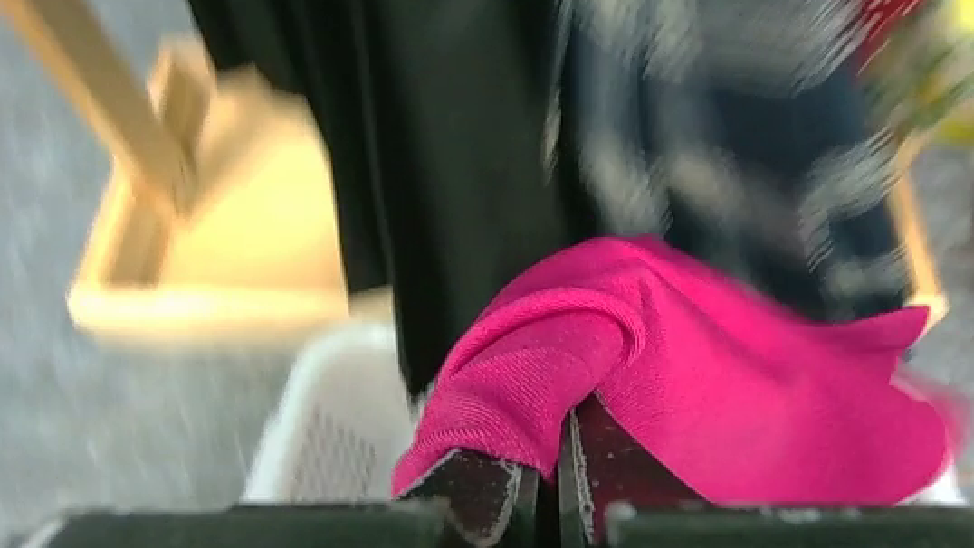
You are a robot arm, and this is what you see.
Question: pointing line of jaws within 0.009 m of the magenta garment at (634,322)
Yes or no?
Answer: No

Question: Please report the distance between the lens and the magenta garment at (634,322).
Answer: 0.143 m

